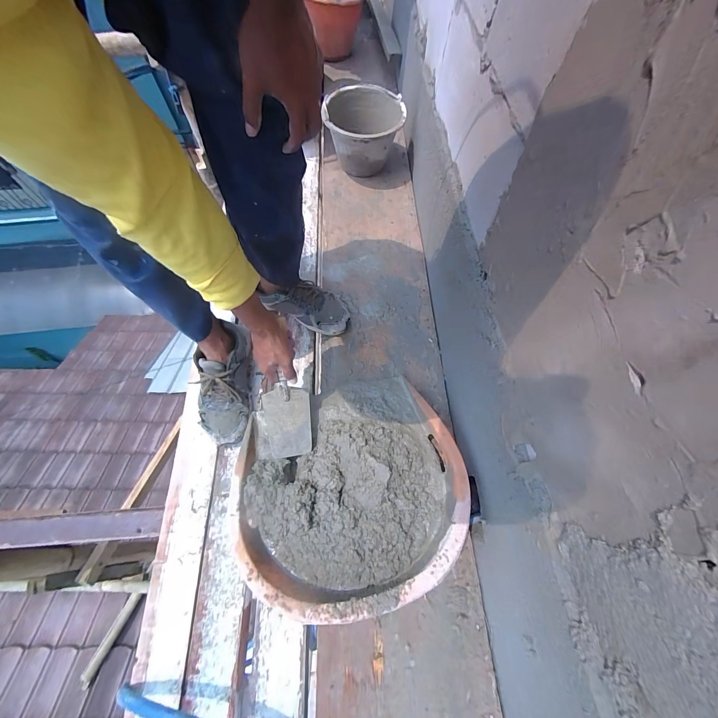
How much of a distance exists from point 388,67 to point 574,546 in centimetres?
174.3

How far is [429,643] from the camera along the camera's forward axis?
1.767 ft

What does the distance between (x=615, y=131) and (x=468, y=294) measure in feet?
1.096

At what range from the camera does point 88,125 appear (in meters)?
0.203

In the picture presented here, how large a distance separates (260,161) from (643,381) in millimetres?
571

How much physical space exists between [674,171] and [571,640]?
0.462 meters

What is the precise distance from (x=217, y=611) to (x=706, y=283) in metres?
0.813

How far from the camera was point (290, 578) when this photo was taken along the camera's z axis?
1.678 ft

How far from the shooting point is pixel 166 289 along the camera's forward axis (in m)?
0.516

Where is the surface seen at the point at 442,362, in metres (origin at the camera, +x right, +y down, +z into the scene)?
(0.211, 0.008, 0.771)

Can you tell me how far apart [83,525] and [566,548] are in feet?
3.030

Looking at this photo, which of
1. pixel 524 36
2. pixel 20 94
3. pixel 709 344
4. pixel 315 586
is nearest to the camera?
pixel 20 94

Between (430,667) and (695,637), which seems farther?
(430,667)

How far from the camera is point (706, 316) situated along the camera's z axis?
211mm

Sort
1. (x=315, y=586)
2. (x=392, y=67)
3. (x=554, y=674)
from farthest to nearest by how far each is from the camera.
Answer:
(x=392, y=67) → (x=315, y=586) → (x=554, y=674)

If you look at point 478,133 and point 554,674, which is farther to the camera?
point 478,133

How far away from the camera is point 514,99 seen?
0.435 m

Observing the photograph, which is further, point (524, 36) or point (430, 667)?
point (430, 667)

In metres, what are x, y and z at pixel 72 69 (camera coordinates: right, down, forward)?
(-0.169, -0.171, 0.180)

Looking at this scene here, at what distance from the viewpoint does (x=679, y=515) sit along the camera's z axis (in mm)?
232

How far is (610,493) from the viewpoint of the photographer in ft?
0.968

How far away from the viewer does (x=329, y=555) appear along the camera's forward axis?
522mm

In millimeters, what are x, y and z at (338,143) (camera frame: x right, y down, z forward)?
(-65, -673, 954)
